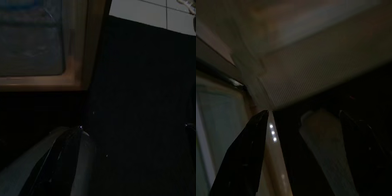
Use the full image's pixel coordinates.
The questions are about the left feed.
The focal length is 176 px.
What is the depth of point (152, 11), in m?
0.514
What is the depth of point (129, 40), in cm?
45.9
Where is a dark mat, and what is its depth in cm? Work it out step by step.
Position in the image: (144, 108)
Edge pixels: (85, 110), (186, 122)
Apparent size = sqrt((186 - 85)^2 + (122 - 110)^2) = 102 px
Physical size ≈ 24.9 cm
Distance = focal length * physical size / apparent size = 176 * 24.9 / 102 = 43.0 cm
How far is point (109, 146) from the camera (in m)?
0.369
